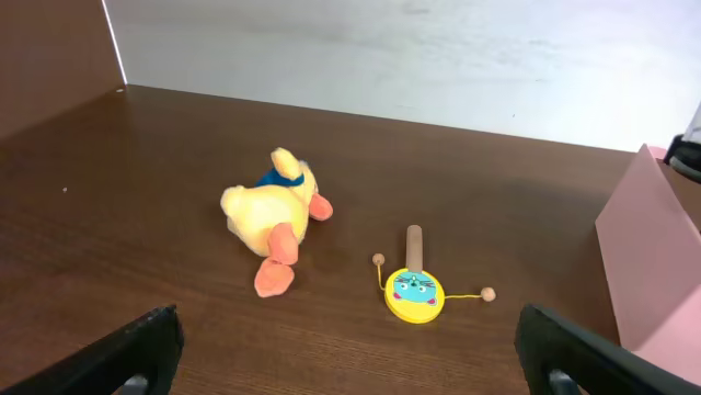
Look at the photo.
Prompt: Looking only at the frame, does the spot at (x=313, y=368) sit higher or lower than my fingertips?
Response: Lower

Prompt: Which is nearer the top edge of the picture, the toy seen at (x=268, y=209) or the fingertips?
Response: The toy seen at (x=268, y=209)

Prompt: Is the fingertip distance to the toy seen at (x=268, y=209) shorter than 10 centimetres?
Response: Nope

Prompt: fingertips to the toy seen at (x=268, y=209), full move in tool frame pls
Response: 7.1 centimetres left / 7.0 centimetres down / 19.9 centimetres forward

